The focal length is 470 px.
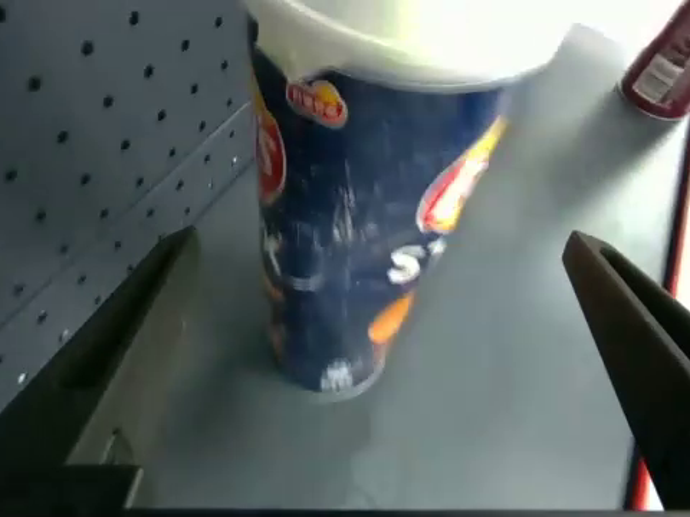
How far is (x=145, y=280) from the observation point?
10.2cm

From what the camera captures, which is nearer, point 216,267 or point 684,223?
point 216,267

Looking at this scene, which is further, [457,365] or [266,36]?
[457,365]

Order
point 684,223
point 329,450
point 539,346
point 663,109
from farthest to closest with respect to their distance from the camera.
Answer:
point 663,109 > point 684,223 > point 539,346 > point 329,450

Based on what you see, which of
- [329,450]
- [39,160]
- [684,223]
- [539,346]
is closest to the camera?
[39,160]

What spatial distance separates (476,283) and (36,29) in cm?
25.0

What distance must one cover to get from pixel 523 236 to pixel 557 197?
0.051 metres

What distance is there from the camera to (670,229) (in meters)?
0.339

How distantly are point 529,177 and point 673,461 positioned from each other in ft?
0.986

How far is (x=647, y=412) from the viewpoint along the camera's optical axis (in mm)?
91

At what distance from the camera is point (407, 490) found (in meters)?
0.226

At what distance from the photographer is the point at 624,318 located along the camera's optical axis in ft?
0.325

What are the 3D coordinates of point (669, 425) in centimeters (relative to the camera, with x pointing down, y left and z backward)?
(3.1, -5.9, -8.5)

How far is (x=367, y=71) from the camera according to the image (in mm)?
88

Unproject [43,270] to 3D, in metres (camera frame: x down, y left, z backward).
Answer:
(0.006, 0.134, -0.210)

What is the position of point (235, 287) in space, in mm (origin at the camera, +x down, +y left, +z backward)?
(18, 65, -280)

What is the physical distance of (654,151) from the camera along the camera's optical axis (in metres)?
0.385

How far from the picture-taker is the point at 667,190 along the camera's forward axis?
1.186ft

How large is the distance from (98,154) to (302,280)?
125 millimetres

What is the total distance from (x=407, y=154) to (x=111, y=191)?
0.579 feet

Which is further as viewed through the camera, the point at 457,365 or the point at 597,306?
the point at 457,365

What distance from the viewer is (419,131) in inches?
3.92

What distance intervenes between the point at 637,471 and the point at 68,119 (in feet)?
1.028
